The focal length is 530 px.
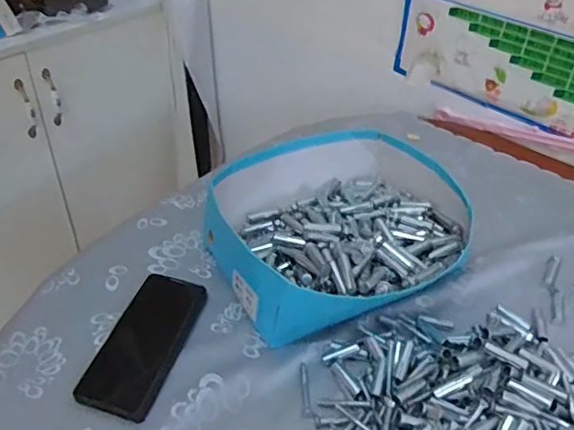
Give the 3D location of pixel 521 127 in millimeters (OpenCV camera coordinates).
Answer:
(384, -145, 889)

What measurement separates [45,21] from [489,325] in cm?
103.8

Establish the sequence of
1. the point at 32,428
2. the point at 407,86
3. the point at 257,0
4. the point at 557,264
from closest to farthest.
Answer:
the point at 32,428
the point at 557,264
the point at 407,86
the point at 257,0

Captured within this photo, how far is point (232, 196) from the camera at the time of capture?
0.687 metres

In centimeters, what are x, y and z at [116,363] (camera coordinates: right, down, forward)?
(-17.5, 15.2, 55.0)

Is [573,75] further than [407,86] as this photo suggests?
No

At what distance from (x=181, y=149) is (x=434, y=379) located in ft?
3.405

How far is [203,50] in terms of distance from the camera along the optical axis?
1315 millimetres

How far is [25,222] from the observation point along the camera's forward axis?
4.258 ft

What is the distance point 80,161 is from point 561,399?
3.742 ft

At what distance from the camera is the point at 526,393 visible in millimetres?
520

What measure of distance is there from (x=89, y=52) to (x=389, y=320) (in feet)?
3.010

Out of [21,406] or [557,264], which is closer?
[21,406]

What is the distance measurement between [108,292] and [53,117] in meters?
0.705

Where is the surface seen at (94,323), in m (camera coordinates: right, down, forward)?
(-0.217, 0.121, 0.598)

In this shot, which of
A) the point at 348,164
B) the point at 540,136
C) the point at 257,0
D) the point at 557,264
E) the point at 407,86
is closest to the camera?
the point at 557,264

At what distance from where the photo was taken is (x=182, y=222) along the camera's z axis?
71.3 cm

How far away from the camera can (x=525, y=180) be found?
82.7cm

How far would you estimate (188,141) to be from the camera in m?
1.425

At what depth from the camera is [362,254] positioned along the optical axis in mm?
567

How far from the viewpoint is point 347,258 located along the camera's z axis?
566 millimetres

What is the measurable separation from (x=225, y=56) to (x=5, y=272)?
0.777 m

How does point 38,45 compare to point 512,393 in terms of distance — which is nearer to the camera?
point 512,393
